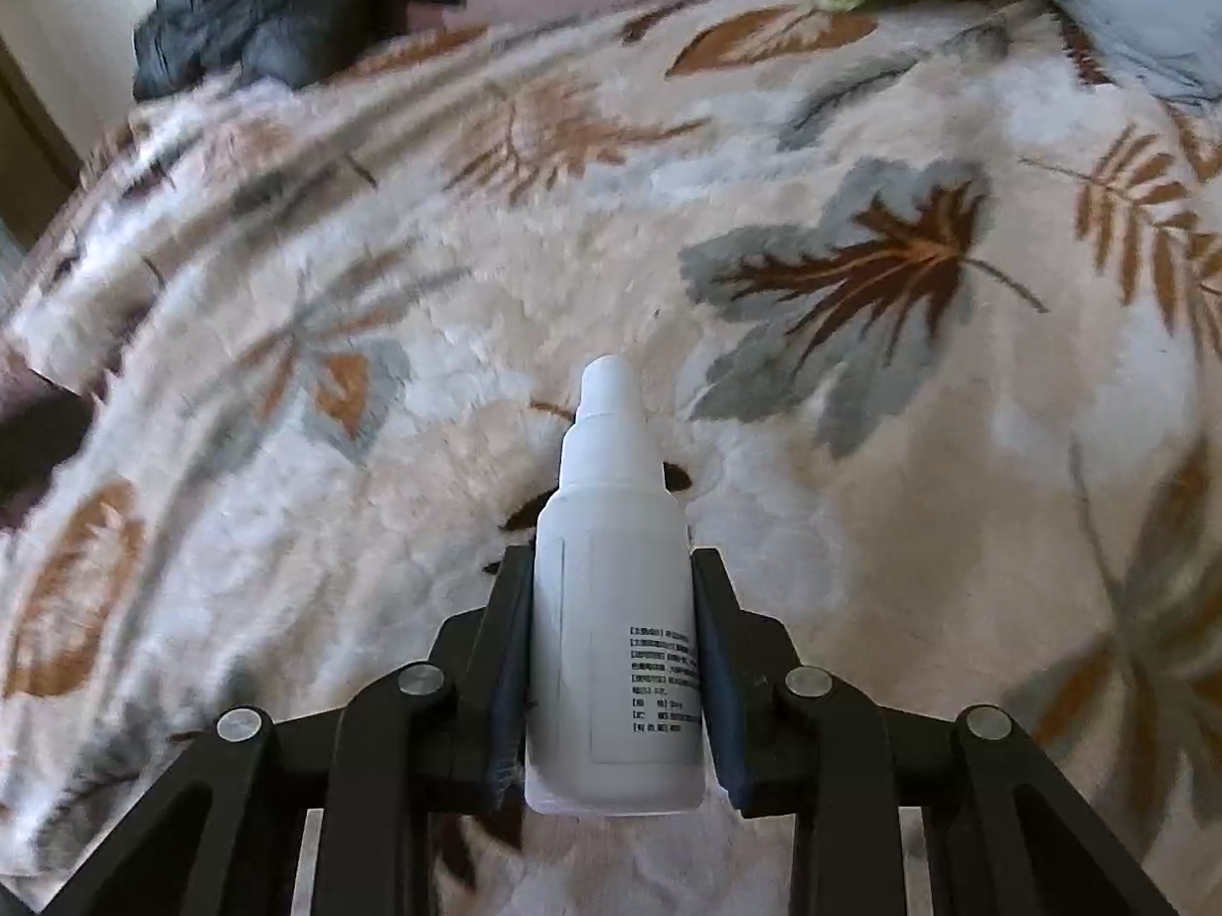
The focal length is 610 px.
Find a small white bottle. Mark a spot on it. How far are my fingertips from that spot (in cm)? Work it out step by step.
Where the fingertips would meet: pixel (610, 570), depth: about 12.9 cm
Small white bottle: pixel (613, 612), depth: about 9.2 cm
Ahead = object depth - fingertip depth = 9.2 - 12.9 = -3.7 cm
Right of the fingertips: about 0.0 cm
Down from the fingertips: about -0.3 cm
Distance = sqrt(ahead^2 + right^2 + down^2) = sqrt((-3.7)^2 + 0.0^2 + (-0.3)^2) = 3.7 cm
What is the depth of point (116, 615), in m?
0.192
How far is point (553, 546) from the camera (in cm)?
10.4
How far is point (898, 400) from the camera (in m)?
0.176
